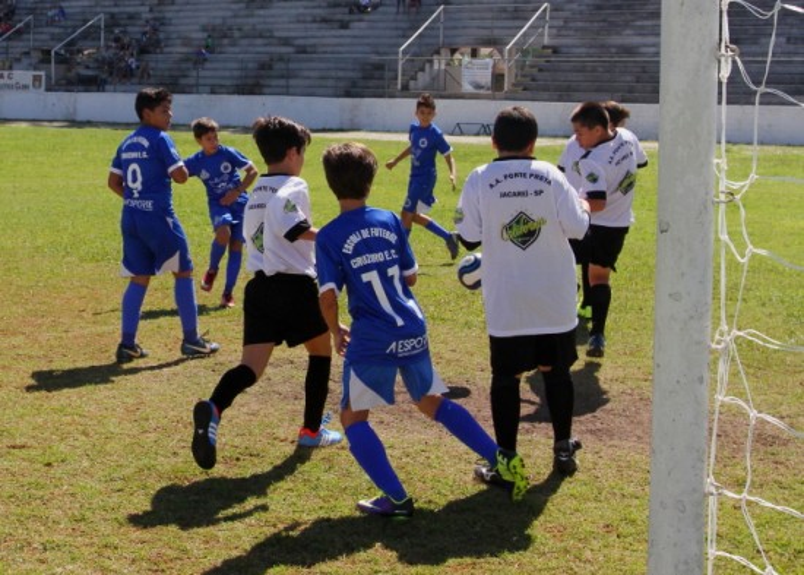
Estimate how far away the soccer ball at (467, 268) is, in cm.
642.6
